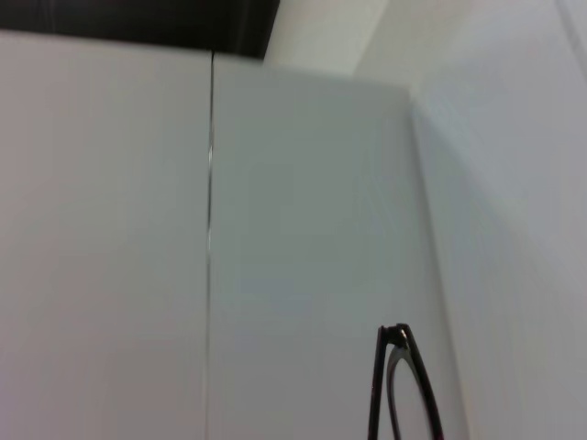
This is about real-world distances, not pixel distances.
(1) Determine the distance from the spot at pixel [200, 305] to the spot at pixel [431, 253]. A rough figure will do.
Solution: 437 mm.
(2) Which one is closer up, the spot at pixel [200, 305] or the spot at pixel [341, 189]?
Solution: The spot at pixel [200, 305].
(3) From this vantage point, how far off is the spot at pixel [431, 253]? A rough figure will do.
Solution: 1026 mm.
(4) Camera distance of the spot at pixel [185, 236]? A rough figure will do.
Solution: 902 mm.
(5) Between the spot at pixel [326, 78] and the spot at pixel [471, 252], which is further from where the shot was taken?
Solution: The spot at pixel [326, 78].
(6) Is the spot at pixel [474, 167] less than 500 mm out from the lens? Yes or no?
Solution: No.
